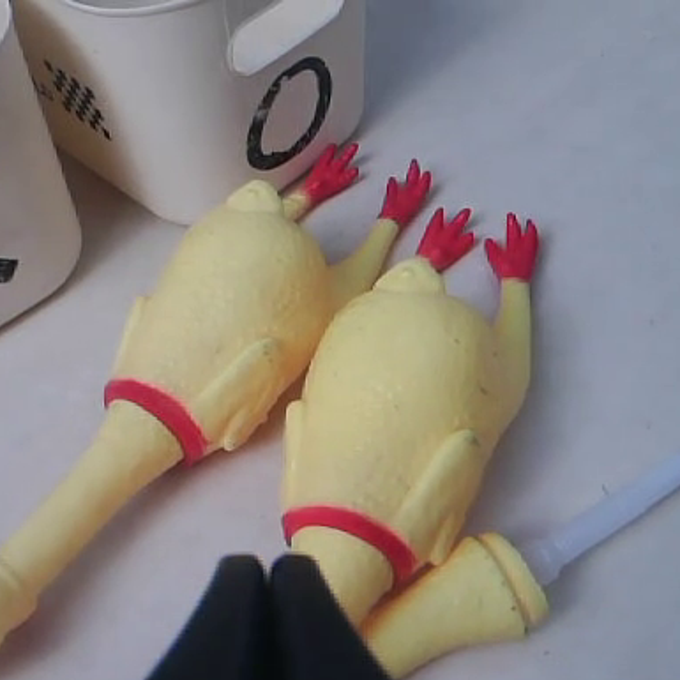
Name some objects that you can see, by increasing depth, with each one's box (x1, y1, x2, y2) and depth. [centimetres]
- yellow rubber chicken: [283, 210, 537, 625]; 32.8 cm
- white plastic bin: [12, 0, 366, 224]; 42.0 cm

